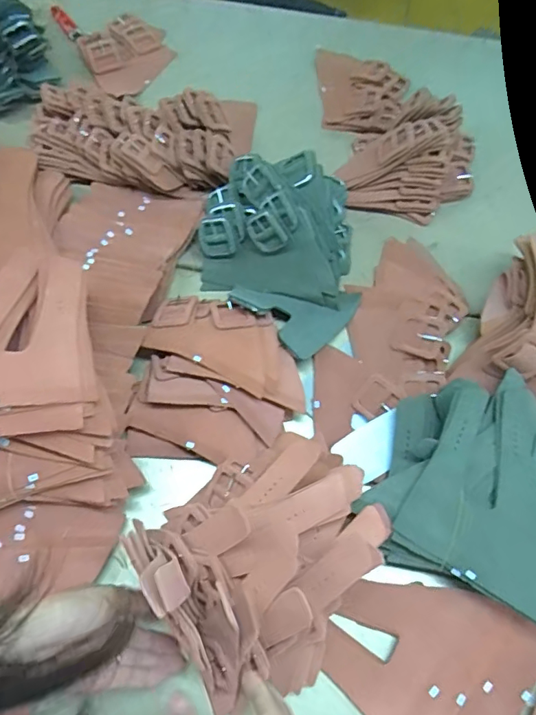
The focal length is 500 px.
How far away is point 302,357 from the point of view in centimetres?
56.2

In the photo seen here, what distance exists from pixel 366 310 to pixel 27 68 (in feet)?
2.05

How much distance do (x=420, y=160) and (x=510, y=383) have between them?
306mm

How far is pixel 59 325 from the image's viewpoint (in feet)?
1.49

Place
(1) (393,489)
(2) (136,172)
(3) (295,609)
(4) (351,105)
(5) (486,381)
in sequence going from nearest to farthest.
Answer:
(3) (295,609), (1) (393,489), (5) (486,381), (2) (136,172), (4) (351,105)

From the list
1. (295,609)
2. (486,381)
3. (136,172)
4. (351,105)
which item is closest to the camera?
(295,609)

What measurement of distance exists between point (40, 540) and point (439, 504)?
379 millimetres

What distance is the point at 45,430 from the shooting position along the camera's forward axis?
0.43 m

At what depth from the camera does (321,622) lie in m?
0.42

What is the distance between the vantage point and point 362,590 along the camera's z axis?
491 millimetres

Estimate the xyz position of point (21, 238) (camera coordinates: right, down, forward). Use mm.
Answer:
(-296, -143, 599)

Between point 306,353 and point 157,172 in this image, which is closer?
point 306,353

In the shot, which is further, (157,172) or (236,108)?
(236,108)

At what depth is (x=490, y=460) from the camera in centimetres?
48.1

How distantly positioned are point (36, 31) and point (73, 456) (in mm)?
605

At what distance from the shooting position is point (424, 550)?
46.9cm

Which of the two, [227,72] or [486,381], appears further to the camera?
[227,72]

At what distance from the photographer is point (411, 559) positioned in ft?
1.57

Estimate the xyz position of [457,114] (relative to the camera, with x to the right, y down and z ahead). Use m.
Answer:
(0.250, -0.321, 0.658)

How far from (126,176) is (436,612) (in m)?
0.62

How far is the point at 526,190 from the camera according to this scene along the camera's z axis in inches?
26.81

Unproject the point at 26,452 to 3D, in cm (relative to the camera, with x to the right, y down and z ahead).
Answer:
(-21.6, 8.5, 44.6)

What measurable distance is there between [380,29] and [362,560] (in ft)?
2.62
